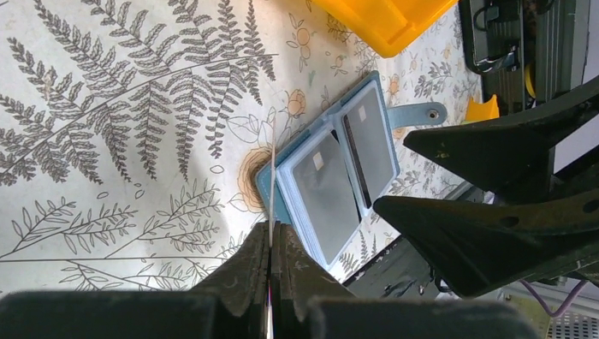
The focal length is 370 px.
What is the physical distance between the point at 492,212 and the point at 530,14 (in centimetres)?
39.4

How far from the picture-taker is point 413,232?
0.754 feet

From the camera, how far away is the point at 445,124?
0.46 meters

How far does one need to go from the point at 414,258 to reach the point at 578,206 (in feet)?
0.86

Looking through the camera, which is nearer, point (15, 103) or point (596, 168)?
point (15, 103)

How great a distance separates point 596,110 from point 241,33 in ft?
0.68

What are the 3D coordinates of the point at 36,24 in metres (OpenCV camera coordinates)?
(-0.098, -0.054, 0.133)

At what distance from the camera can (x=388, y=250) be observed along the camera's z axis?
369 mm

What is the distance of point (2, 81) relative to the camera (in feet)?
0.41

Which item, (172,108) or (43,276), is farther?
(172,108)

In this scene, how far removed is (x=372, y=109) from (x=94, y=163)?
21.7 cm

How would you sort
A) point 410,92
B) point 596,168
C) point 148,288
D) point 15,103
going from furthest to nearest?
point 410,92
point 596,168
point 148,288
point 15,103

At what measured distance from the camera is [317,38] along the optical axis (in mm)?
259

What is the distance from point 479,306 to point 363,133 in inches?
10.45

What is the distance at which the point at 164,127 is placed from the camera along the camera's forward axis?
0.576ft

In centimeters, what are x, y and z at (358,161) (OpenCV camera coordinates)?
(4.6, -0.6, 29.2)

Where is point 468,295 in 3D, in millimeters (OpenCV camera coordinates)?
(100, 75, 221)

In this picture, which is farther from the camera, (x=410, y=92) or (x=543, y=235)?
(x=410, y=92)

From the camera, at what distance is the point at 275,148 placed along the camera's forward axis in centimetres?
23.4

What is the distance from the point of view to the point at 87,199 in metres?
0.15

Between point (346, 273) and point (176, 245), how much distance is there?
171mm

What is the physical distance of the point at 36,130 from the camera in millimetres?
135

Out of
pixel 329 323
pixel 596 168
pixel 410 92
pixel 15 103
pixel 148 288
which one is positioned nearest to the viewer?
pixel 329 323
